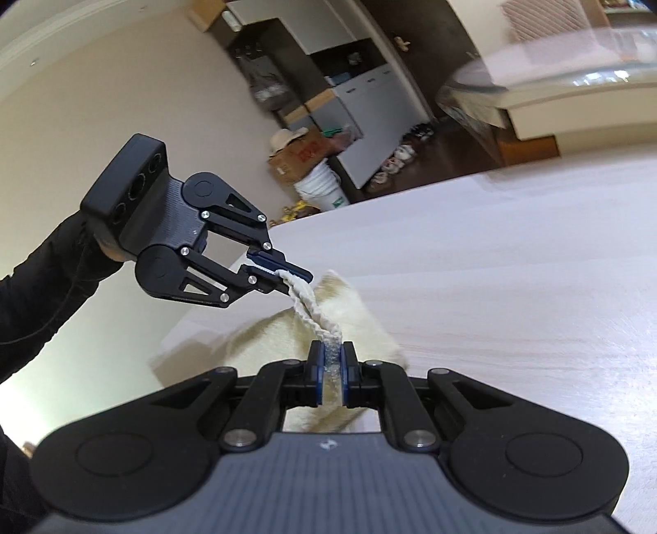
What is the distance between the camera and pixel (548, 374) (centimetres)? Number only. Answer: 12.0
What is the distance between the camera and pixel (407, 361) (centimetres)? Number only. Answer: 18.8
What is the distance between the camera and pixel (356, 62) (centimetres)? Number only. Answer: 255.6
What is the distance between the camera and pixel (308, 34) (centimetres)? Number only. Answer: 186.7
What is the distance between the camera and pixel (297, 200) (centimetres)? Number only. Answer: 218.3
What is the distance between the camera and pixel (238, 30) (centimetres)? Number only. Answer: 159.2
